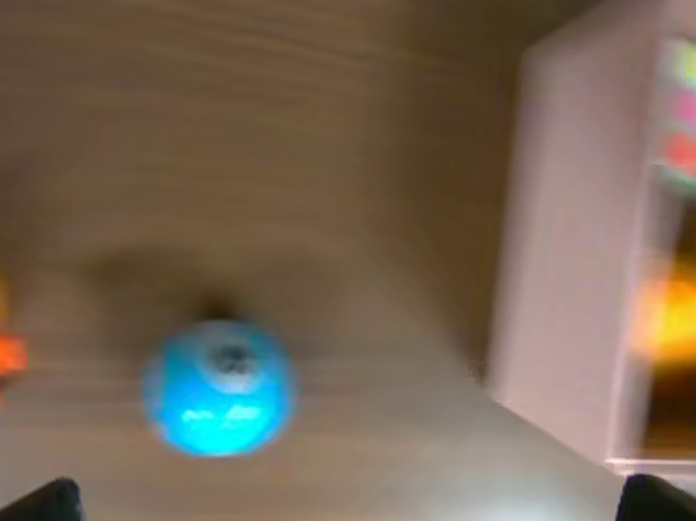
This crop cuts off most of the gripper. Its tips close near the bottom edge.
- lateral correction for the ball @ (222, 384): left
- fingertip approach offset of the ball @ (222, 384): 0.116 metres
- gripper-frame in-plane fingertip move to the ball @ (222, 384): left: 0.054 metres, then down: 0.052 metres
